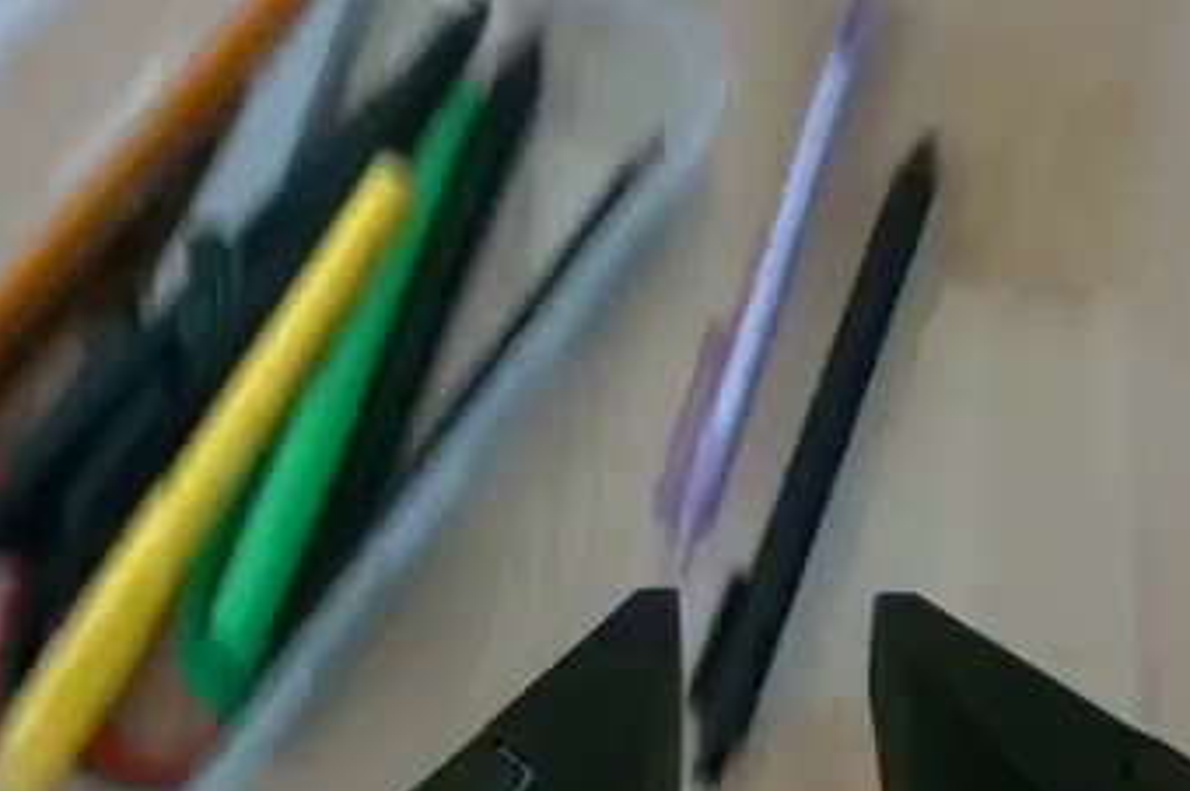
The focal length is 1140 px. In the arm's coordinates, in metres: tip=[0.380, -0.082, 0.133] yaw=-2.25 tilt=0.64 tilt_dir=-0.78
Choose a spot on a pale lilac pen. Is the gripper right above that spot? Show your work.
Pale lilac pen: pixel (764, 274)
Where the gripper would land: (681, 716)
Error right in the picture ≈ 0.018 m
Error up in the picture ≈ 0.096 m
Picture right, in the arm's axes = (cos(yaw), sin(yaw)) = (cos(-2.25), sin(-2.25)) = (-0.628, -0.778)
Picture up, in the arm's axes = (-sin(yaw), cos(yaw)) = (0.778, -0.628)
Move = error right × picture right + error up × picture up = 0.018 × (-0.628, -0.778) + 0.096 × (0.778, -0.628) = (0.063, -0.074) m
New position = tip + move = (0.380, -0.082) + (0.063, -0.074) = (0.443, -0.156) m
Length of the move = √(0.063² + (-0.074)²) = 0.097 m
Lined up (within 0.02 m)? 0.097 ≥ 0.02, so no
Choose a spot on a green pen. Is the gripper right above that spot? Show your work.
Green pen: pixel (351, 376)
Where the gripper would land: (681, 716)
Error right in the picture ≈ -0.070 m
Error up in the picture ≈ 0.067 m
Picture right, in the arm's axes = (cos(yaw), sin(yaw)) = (cos(-2.25), sin(-2.25)) = (-0.628, -0.778)
Picture up, in the arm's axes = (-sin(yaw), cos(yaw)) = (0.778, -0.628)
Move = error right × picture right + error up × picture up = -0.070 × (-0.628, -0.778) + 0.067 × (0.778, -0.628) = (0.096, 0.012) m
New position = tip + move = (0.380, -0.082) + (0.096, 0.012) = (0.476, -0.070) m
Length of the move = √(0.096² + 0.012²) = 0.097 m
Lined up (within 0.02 m)? 0.097 ≥ 0.02, so no
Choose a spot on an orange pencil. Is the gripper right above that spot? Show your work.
Orange pencil: pixel (36, 257)
Where the gripper would land: (681, 716)
Error right in the picture ≈ -0.139 m
Error up in the picture ≈ 0.094 m
Picture right, in the arm's axes = (cos(yaw), sin(yaw)) = (cos(-2.25), sin(-2.25)) = (-0.628, -0.778)
Picture up, in the arm's axes = (-sin(yaw), cos(yaw)) = (0.778, -0.628)
Move = error right × picture right + error up × picture up = -0.139 × (-0.628, -0.778) + 0.094 × (0.778, -0.628) = (0.160, 0.049) m
New position = tip + move = (0.380, -0.082) + (0.160, 0.049) = (0.540, -0.033) m
Length of the move = √(0.160² + 0.049²) = 0.167 m
Lined up (within 0.02 m)? 0.167 ≥ 0.02, so no
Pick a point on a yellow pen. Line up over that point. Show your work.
Yellow pen: pixel (211, 484)
Where the gripper would land: (681, 716)
Error right in the picture ≈ -0.094 m
Error up in the picture ≈ 0.043 m
Picture right, in the arm's axes = (cos(yaw), sin(yaw)) = (cos(-2.25), sin(-2.25)) = (-0.628, -0.778)
Picture up, in the arm's axes = (-sin(yaw), cos(yaw)) = (0.778, -0.628)
Move = error right × picture right + error up × picture up = -0.094 × (-0.628, -0.778) + 0.043 × (0.778, -0.628) = (0.092, 0.046) m
New position = tip + move = (0.380, -0.082) + (0.092, 0.046) = (0.472, -0.036) m
Length of the move = √(0.092² + 0.046²) = 0.103 m
Lined up already (within 0.02 m)? 0.103 ≥ 0.02, so no
